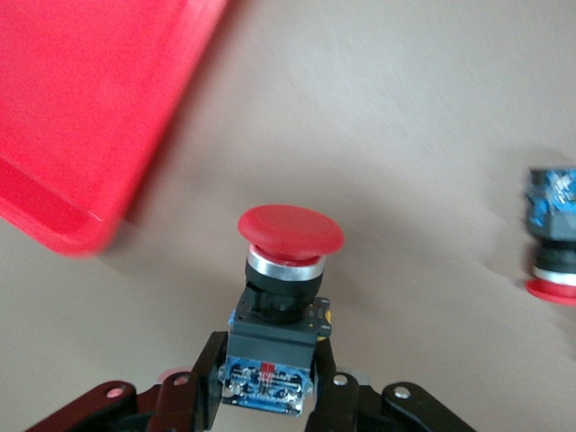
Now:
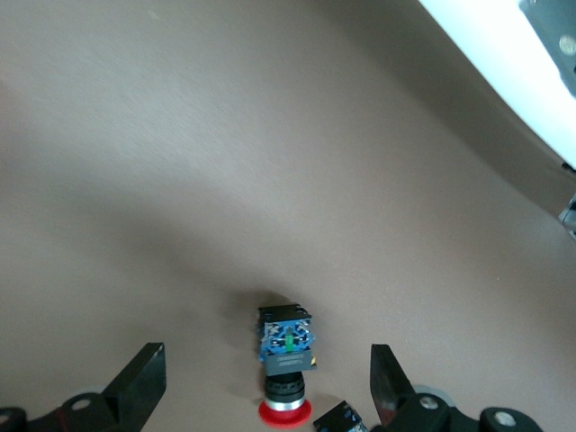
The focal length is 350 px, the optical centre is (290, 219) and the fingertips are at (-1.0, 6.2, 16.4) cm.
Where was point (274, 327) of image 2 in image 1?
[562, 178]
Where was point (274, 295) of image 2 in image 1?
[551, 153]
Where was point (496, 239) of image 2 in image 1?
out of view
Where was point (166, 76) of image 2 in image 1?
out of view
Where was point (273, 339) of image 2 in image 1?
[562, 194]
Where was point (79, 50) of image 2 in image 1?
out of view
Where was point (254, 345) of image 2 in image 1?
[521, 214]
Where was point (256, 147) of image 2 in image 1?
out of view
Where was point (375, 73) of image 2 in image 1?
out of view
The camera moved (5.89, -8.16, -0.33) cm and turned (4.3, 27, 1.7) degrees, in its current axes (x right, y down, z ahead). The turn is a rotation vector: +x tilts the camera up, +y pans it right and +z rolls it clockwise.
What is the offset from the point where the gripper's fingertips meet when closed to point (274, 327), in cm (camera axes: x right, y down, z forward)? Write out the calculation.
Match in image 1: (562, 178)
Lens distortion: small
Without the rotation = (562, 178) rotated by (-4.3, -27, -1.7) degrees = (356, 206)
Parallax in y = 206 − 327 = -121 px
Pixels from centre = 206 − 219 = -13 px
Depth = (focal length × move down − pixels from centre × move ahead) / parallax = (350 × (-8.16) − (-13) × (-0.33)) / (-121) = (-2856 − 4.29) / (-121) = -2860.29 / (-121) = 23.6 cm
Right of the camera = (x − centre x) × depth / focal length = (274 − 290) × 23.6 / 350 = -1.1 cm
Down from the camera = (y − centre y) × depth / focal length = (327 − 219) × 23.6 / 350 = 7.3 cm
From the fingertips = (right, down, depth) − fingertips = (-1.1, 7.3, 23.6) − (-1.0, 6.2, 16.4) = (-0.1, 1.1, 7.2) cm
Is that point where the fingertips would close? no
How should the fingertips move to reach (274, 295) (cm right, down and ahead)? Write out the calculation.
Match in image 1: (551, 153)
Lens distortion: small
Without the rotation = (551, 153) rotated by (-4.3, -27, -1.7) degrees = (347, 186)
Parallax in y = 186 − 295 = -109 px
Pixels from centre = 186 − 219 = -33 px
Depth = (focal length × move down − pixels from centre × move ahead) / parallax = (350 × (-8.16) − (-33) × (-0.33)) / (-109) = (-2856 − 10.89) / (-109) = -2866.89 / (-109) = 26.3 cm
Right of the camera = (x − centre x) × depth / focal length = (274 − 290) × 26.3 / 350 = -1.2 cm
Down from the camera = (y − centre y) × depth / focal length = (295 − 219) × 26.3 / 350 = 5.7 cm
From the fingertips = (right, down, depth) − fingertips = (-1.2, 5.7, 26.3) − (-1.0, 6.2, 16.4) = (-0.2, -0.5, 9.9) cm
Is that point where the fingertips would close? no
